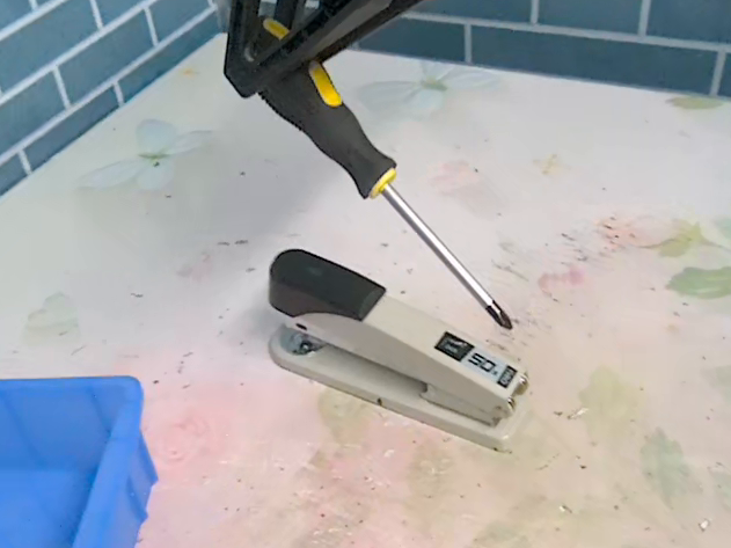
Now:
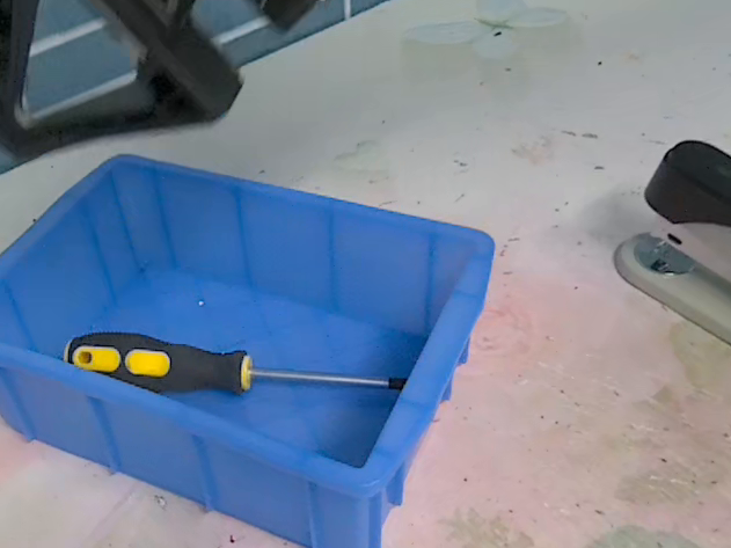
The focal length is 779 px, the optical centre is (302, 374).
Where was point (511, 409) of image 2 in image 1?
[202, 511]
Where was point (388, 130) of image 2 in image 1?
[75, 278]
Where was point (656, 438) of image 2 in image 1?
[316, 498]
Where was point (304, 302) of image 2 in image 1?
[14, 468]
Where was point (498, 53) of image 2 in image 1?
[165, 180]
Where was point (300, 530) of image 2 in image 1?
out of view
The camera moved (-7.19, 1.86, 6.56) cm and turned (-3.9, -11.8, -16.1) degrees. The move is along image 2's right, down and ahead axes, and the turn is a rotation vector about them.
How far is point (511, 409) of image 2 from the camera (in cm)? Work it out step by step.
Same point in image 1: (202, 511)
Lens distortion: small, but non-square pixels can throw off triangulation
Estimated depth ≈ 33.8 cm
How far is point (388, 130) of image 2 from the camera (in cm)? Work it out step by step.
Same point in image 1: (75, 278)
Lens distortion: small, but non-square pixels can throw off triangulation
Estimated depth ≈ 49.4 cm
